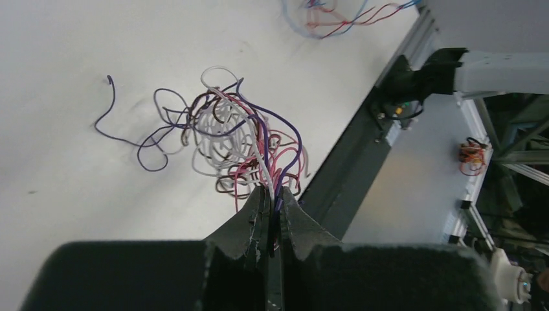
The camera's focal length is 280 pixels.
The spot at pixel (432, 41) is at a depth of 777 mm.
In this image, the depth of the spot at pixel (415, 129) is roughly 713 mm.
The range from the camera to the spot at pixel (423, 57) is 743 mm.
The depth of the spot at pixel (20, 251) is 271 mm.
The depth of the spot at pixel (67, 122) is 295 mm.
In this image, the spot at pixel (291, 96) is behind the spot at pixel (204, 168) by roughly 89 mm.
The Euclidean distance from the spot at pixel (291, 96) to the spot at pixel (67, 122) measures 314 mm.
